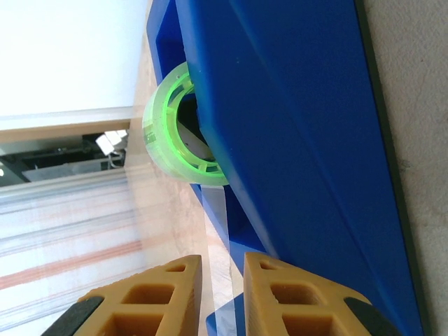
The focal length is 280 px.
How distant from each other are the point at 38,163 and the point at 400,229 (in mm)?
3992

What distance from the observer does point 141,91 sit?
1.585ft

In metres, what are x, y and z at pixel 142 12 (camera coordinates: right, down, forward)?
(-0.127, -0.245, 0.436)

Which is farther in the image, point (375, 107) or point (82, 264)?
point (82, 264)

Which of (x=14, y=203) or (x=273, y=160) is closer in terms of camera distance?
(x=273, y=160)

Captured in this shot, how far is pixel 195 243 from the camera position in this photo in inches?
13.40

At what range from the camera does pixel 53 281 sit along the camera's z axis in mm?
800

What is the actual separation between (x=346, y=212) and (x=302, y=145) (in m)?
0.026

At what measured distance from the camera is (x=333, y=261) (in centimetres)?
8.4

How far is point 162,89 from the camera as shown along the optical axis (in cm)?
8.3

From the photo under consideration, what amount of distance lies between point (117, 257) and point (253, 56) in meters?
0.932

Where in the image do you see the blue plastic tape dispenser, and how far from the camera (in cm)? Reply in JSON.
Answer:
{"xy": [300, 140], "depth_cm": 8.2}

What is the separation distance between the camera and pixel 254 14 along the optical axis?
7.9 cm

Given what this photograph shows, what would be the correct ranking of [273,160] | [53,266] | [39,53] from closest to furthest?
[273,160] → [39,53] → [53,266]

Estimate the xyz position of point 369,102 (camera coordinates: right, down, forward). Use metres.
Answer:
(0.050, -0.022, 0.093)

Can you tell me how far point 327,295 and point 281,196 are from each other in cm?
2.7

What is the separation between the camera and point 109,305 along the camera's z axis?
0.062 metres

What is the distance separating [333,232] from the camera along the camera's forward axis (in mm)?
85

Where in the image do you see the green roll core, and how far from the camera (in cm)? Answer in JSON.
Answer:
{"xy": [165, 133], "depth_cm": 8.2}
